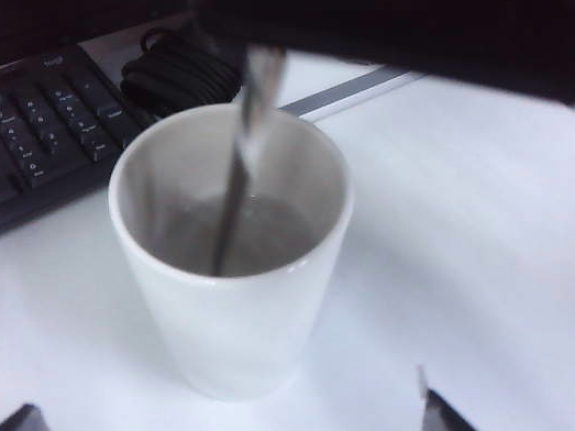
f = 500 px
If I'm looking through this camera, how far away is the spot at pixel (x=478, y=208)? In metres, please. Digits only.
0.338
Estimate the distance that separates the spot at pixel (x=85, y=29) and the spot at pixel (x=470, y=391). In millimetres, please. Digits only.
289
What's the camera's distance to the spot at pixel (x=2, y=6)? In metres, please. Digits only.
0.253
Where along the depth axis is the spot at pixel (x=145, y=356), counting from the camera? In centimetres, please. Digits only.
26.1
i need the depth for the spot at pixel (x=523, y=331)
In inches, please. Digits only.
11.1
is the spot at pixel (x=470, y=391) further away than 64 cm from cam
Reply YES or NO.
NO
